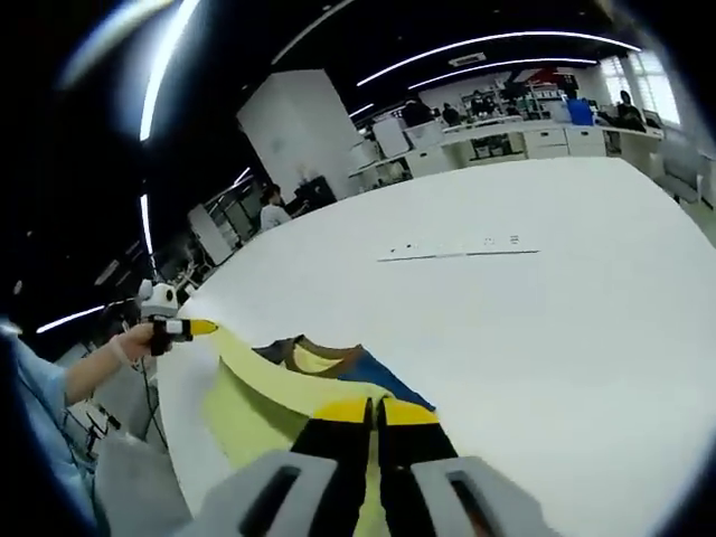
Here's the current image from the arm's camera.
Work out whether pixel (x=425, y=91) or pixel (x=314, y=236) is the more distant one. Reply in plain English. Pixel (x=425, y=91) is deeper.
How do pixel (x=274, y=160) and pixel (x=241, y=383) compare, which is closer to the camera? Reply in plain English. Pretty sure it's pixel (x=241, y=383).
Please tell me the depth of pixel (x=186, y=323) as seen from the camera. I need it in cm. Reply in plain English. Pixel (x=186, y=323) sits about 30.7 centimetres away.
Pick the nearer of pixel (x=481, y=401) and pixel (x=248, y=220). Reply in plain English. It's pixel (x=481, y=401).
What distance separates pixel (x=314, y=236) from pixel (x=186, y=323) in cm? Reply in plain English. Somewhere around 56.0 centimetres.
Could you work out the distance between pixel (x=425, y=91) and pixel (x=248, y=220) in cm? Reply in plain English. Looks like 527.7 centimetres.
